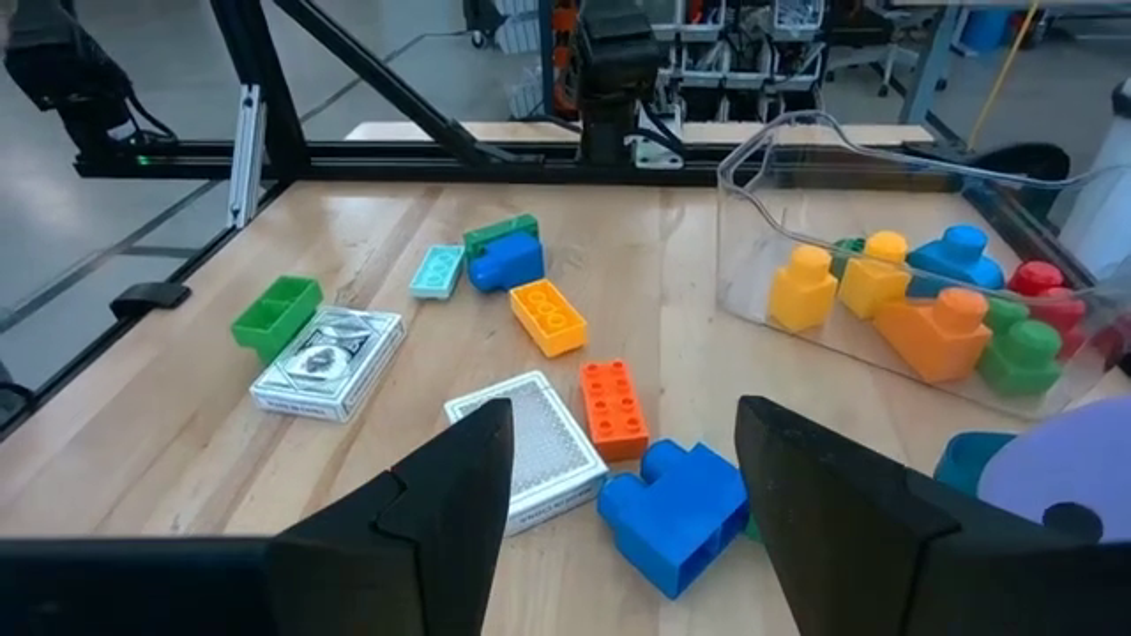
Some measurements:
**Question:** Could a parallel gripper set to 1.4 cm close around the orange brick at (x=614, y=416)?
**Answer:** No.

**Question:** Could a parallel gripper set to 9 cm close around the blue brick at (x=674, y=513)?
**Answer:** Yes.

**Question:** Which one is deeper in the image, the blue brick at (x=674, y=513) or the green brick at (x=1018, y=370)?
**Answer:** The green brick.

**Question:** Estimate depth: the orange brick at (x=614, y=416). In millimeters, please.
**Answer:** ~337 mm.

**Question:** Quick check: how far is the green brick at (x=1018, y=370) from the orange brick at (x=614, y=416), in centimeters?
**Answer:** ~24.5 cm.

